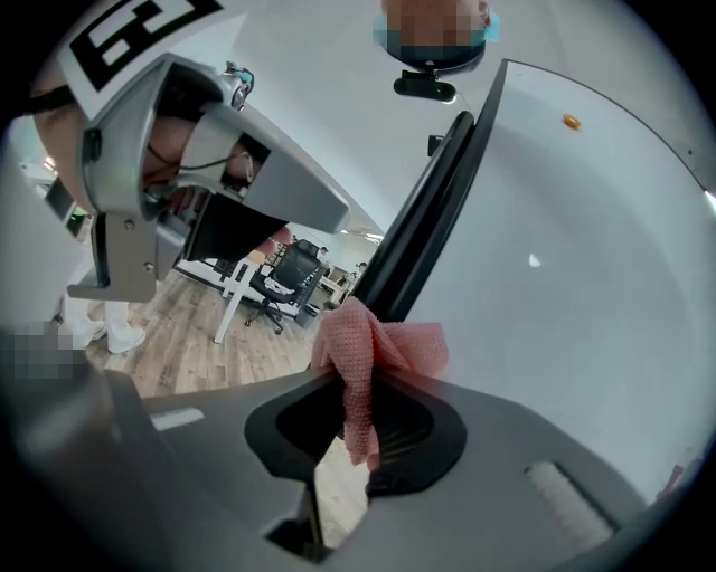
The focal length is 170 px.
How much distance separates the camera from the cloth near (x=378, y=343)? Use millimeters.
96
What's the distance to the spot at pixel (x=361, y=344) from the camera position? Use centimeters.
9.3
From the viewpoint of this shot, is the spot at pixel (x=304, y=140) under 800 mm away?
no
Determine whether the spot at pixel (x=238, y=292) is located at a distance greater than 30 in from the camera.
yes
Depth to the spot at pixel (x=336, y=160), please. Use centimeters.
213.7
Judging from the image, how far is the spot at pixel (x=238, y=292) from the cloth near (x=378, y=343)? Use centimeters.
131.1
